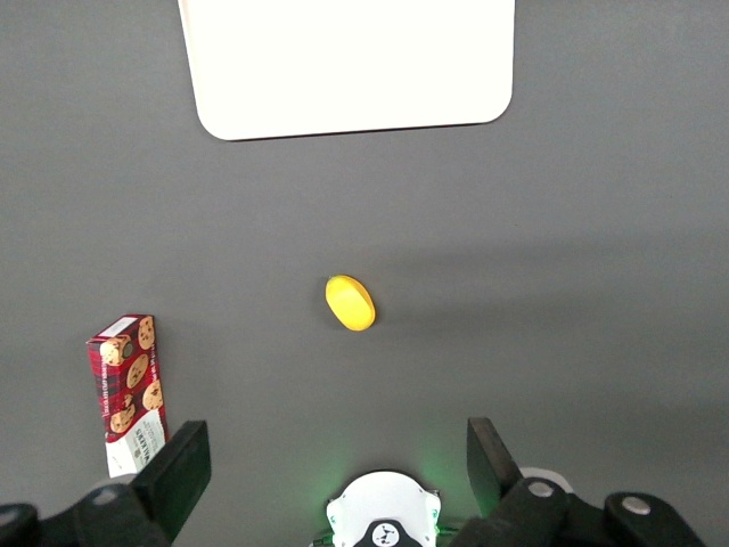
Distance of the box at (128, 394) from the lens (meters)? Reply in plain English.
The range from the camera to the box at (128, 394) is 0.581 m.
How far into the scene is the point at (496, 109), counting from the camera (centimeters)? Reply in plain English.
The point at (496, 109) is at a depth of 52.9 cm.
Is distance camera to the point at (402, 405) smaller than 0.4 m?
Nope.
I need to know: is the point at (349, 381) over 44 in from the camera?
Nope.
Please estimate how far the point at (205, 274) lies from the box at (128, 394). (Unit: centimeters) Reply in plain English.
A string stretched from the point at (205, 274) to the box at (128, 394) would measure 18.9 cm.
